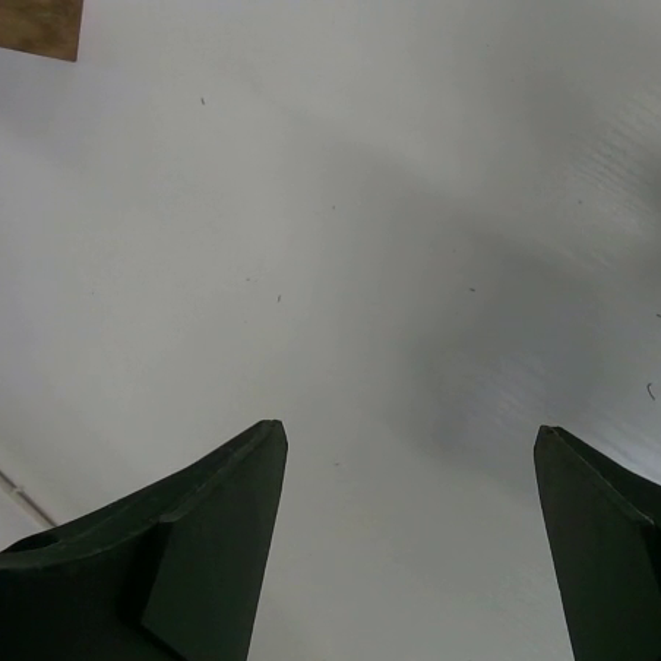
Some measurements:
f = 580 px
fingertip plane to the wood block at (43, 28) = 197 millimeters
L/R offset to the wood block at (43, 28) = 161 millimeters left
